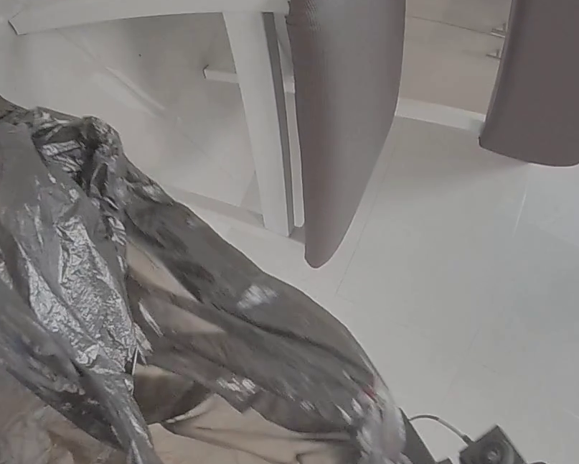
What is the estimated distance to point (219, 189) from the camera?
1.083 metres

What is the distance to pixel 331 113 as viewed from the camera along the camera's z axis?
0.323 meters

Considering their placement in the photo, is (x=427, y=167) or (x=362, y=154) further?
(x=427, y=167)

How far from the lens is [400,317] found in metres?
1.057

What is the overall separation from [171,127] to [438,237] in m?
0.773

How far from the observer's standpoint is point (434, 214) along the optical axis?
1.100 metres

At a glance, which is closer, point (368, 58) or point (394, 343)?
point (368, 58)

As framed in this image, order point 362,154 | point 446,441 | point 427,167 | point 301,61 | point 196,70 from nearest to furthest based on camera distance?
point 301,61 → point 362,154 → point 196,70 → point 446,441 → point 427,167

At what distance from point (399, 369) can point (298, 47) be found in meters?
0.950

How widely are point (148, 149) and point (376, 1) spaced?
55.3 centimetres

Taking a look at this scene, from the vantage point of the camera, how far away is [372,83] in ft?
1.398

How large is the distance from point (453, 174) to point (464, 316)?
1.289 feet

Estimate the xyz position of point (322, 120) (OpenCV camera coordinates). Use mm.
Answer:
(31, -94, 326)

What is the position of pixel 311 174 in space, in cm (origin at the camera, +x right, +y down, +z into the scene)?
(2.2, -5.7, 37.9)

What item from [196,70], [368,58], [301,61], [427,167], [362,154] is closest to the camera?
[301,61]

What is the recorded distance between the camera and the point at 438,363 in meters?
1.005

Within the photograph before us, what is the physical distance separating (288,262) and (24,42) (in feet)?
3.032

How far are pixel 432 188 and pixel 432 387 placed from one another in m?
0.545

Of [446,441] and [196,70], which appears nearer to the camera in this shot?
[196,70]

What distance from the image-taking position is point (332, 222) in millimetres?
450

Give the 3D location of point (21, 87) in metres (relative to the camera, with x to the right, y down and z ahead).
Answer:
(-0.373, -0.233, 0.437)

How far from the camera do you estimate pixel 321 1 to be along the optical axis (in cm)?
25.6

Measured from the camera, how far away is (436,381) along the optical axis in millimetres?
994
